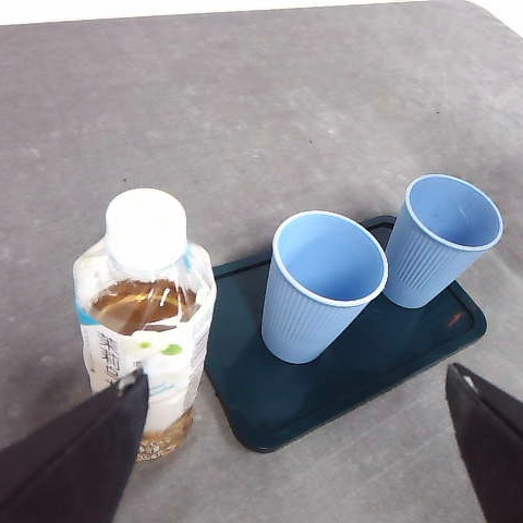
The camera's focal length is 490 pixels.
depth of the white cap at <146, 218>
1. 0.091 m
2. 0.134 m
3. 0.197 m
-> 3.
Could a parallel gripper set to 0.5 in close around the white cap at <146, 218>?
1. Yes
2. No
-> 2.
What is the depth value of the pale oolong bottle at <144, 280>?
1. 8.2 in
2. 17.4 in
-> 1.
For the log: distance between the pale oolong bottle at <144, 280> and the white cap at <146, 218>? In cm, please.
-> 2.8 cm
